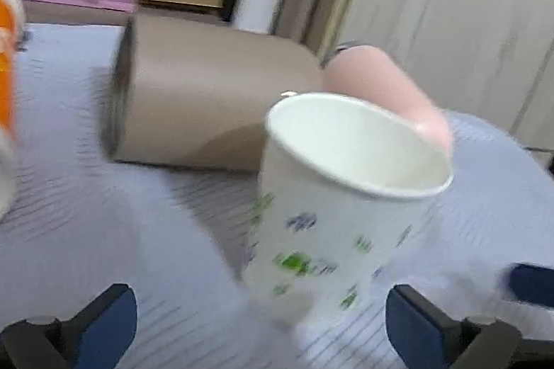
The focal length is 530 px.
If you slide a sheet of paper up over the printed photo from its bottom edge, which of the white leaf-print cup seen at (346, 185) or the pink cup seen at (365, 73) gets hidden first?
A: the white leaf-print cup
B: the pink cup
A
Suppose you skip the pink cup seen at (365, 73) except when it is nearer the camera than the white leaf-print cup seen at (346, 185). Do you skip the pink cup seen at (365, 73)?
A: yes
B: no
A
